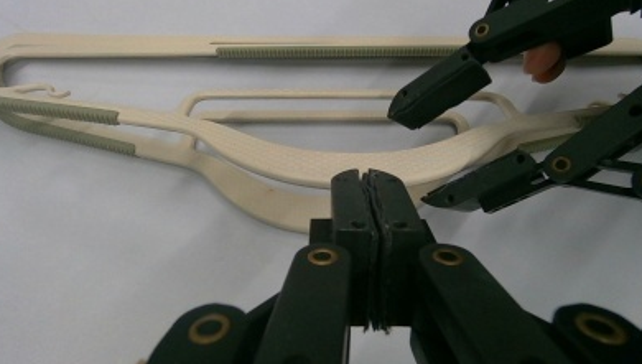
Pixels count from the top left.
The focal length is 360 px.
**Question:** From where this photo was taken, how far away is pixel column 313, row 214?
A: 85 millimeters
B: 354 millimeters
C: 174 millimeters
**Answer:** C

**Question:** From where this photo was taken, how far away is pixel column 310, row 178?
A: 16 millimeters
B: 59 millimeters
C: 112 millimeters
D: 31 millimeters
**Answer:** C

**Question:** From where this photo was taken, how far away is pixel column 394, row 292?
A: 76 millimeters
B: 164 millimeters
C: 357 millimeters
**Answer:** A

**Question:** From where this photo was taken, how far away is pixel column 267, row 186?
A: 837 millimeters
B: 180 millimeters
C: 389 millimeters
D: 84 millimeters
**Answer:** B

**Question:** From where this photo was taken, how far away is pixel column 473, row 35?
A: 207 millimeters
B: 138 millimeters
**Answer:** B

